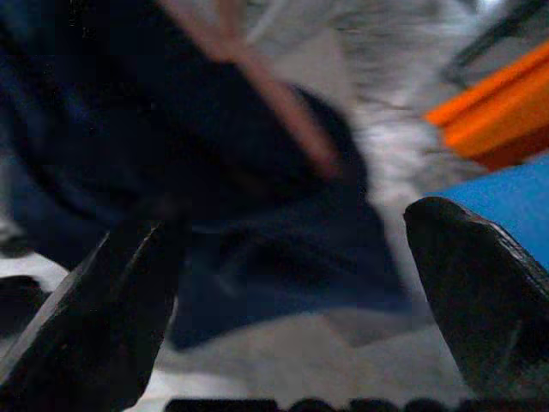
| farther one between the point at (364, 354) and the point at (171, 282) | The point at (364, 354). |
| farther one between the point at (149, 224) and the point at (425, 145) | The point at (425, 145). |
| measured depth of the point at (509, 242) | 68 mm. |
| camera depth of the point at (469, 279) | 74 mm. |
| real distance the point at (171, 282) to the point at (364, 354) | 870 mm. |
